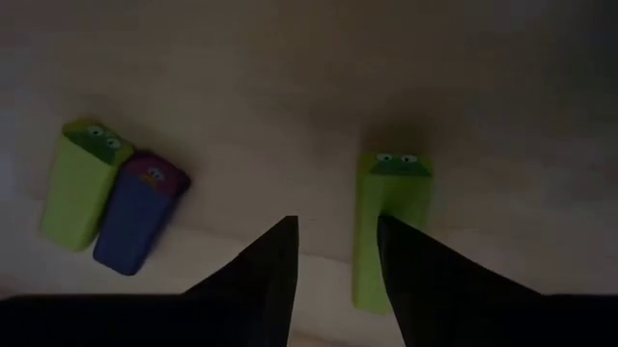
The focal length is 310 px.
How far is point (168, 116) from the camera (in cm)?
11.8
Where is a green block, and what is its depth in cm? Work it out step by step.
Location: (93, 150)
Opposite edges: (51, 172), (106, 196)
Apparent size = √((106 - 51)² + (196 - 172)²) = 60 px
Real size ≈ 2.5 cm
Distance from the camera = focal length · real size / apparent size = 310 · 2.5 / 60 = 12.9 cm
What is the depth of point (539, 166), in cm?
9.9
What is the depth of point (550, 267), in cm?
12.1
